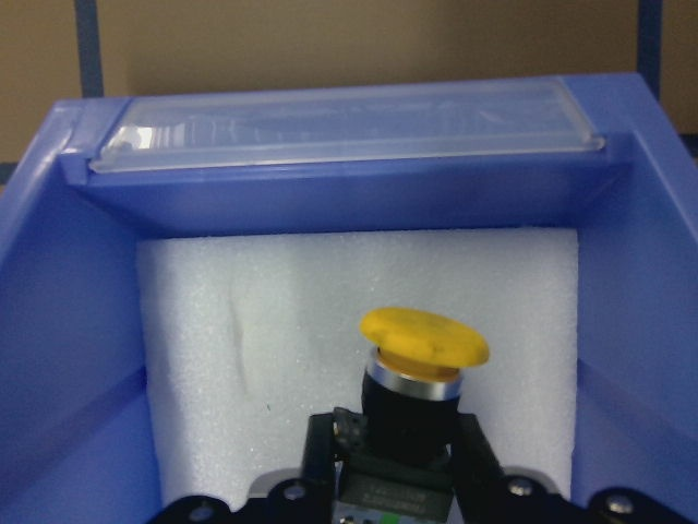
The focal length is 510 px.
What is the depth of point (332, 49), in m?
0.21
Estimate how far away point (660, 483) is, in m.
0.14
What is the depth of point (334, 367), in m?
0.20
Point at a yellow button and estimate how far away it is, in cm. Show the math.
Position in the image: (422, 344)
Endpoints: (360, 327), (483, 362)
Apparent size = sqrt((483 - 360)^2 + (362 - 327)^2) = 128 px
Real size ≈ 3.6 cm
Distance = focal length * real size / apparent size = 510 * 3.6 / 128 = 14.3 cm
